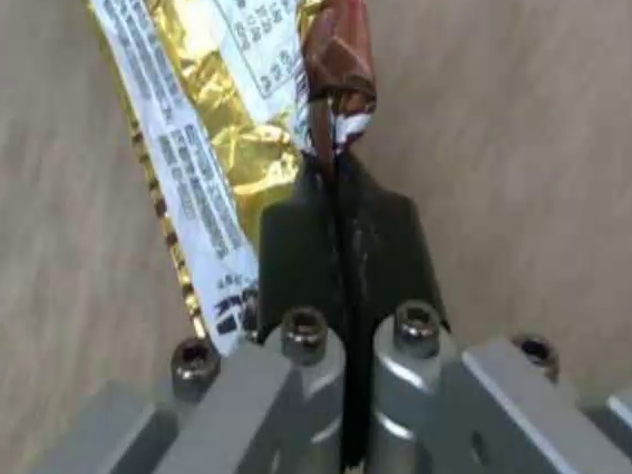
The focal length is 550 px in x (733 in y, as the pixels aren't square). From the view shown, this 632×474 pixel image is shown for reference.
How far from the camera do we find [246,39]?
5.86 inches

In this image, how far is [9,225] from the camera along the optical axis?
177mm

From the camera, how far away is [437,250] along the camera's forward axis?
5.89 inches

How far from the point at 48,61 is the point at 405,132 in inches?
5.35

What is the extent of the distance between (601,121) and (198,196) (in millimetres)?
112

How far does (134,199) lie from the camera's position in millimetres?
171

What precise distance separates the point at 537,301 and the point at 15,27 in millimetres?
205

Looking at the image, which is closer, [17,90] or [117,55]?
[117,55]

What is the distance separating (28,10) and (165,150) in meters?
0.10

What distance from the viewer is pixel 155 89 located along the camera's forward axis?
15.9cm

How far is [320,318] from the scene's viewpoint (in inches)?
3.85

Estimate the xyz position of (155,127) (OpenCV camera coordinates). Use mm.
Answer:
(-48, -25, 158)

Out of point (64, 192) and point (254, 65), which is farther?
point (64, 192)

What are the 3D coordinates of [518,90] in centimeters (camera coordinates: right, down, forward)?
(5.9, -3.2, 16.0)

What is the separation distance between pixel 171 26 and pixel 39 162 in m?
0.07

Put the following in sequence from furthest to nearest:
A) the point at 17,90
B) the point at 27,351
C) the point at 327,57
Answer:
the point at 17,90, the point at 27,351, the point at 327,57

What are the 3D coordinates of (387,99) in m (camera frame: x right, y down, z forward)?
(0.022, -0.032, 0.167)

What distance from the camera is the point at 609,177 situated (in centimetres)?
14.8

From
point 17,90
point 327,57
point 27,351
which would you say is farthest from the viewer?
point 17,90

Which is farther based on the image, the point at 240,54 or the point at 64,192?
the point at 64,192

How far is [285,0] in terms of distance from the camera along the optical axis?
0.15m

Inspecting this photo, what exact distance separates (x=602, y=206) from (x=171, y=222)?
0.381 feet

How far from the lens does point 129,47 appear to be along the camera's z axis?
0.16 meters
